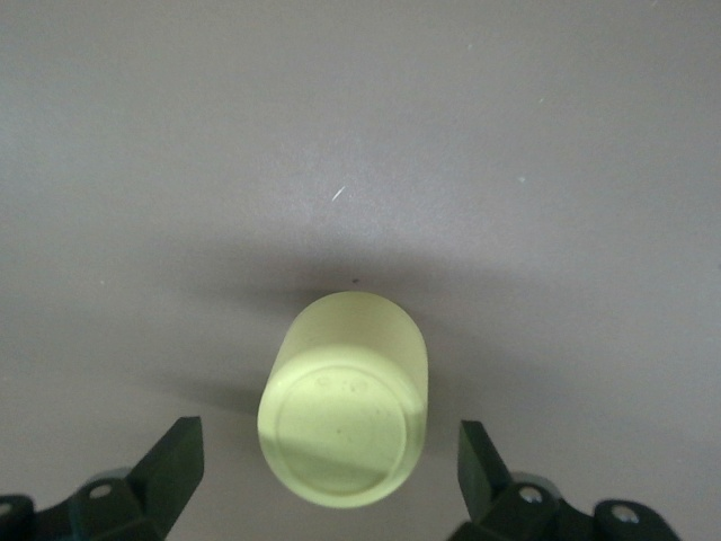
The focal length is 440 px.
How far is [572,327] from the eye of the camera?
21.9 cm

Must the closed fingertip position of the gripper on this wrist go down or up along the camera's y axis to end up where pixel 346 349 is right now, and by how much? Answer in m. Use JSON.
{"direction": "up", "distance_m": 0.035}

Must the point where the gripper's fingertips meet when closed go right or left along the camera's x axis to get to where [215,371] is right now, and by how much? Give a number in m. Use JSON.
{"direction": "left", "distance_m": 0.065}

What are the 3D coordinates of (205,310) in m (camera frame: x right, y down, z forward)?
(-0.081, 0.020, 0.223)

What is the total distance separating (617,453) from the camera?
22.2 cm

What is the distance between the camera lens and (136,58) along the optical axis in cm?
21.5

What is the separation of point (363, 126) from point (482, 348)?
0.414 feet

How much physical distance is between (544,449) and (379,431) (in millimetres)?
128

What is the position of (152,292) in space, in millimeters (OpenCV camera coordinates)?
(-108, 10, 223)

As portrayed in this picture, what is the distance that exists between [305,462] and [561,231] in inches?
6.37

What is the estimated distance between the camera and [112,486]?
110 mm

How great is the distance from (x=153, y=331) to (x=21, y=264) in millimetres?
77

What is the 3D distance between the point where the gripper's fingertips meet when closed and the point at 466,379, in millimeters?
86

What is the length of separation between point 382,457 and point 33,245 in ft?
0.684

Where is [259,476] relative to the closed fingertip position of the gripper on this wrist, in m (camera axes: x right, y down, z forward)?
(-0.044, 0.048, 0.064)

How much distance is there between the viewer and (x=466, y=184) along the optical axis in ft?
0.708

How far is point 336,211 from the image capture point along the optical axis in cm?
21.8

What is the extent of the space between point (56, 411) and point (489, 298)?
0.767 ft

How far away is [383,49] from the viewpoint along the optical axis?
213 mm

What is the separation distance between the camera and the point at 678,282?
8.52 inches

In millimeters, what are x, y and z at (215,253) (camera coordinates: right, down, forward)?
(-75, -10, 221)

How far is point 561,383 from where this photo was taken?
0.221 m
